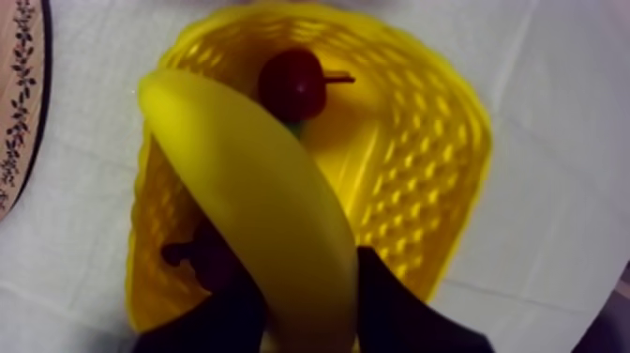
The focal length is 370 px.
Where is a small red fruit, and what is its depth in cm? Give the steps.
Location: (290, 84)
Edge pixels: (275, 55), (323, 108)
Span in pixels = sqrt((323 - 275)**2 + (108 - 55)**2) = 72 px
Real span ~ 4.5 cm
Distance from the camera = focal length * real span / span in pixels = 370 * 4.5 / 72 = 23.1 cm
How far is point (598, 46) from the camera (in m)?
0.30
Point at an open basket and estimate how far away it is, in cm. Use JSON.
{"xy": [451, 141], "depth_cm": 21.5}
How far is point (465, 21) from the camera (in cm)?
26.2
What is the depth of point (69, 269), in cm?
25.1
